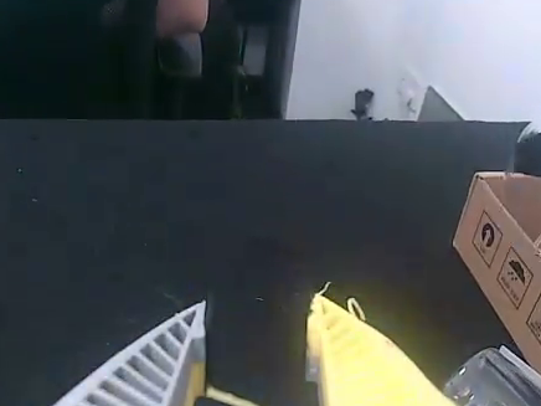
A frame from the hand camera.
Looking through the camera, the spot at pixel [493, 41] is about 1175mm away.
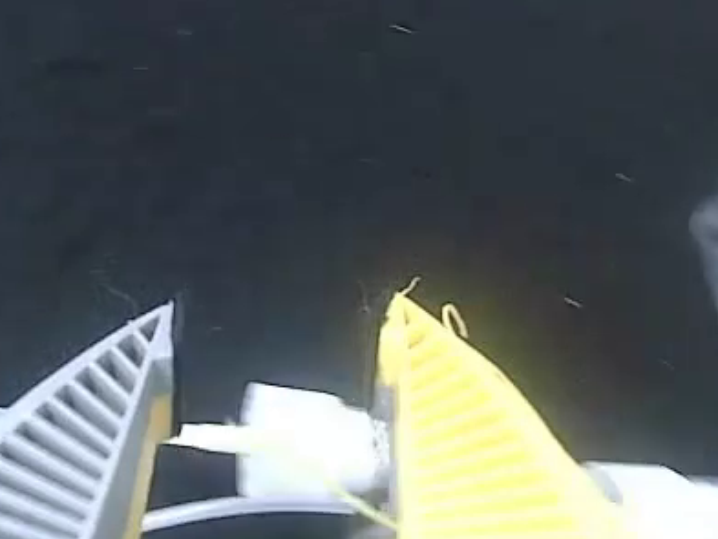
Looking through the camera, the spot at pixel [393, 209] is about 238mm away.
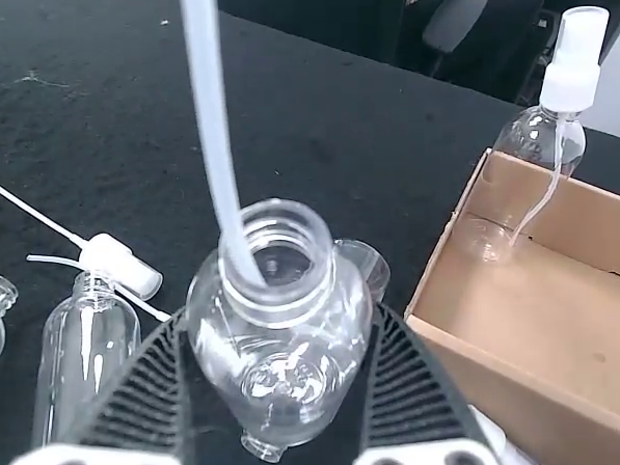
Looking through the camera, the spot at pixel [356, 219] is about 301mm away.
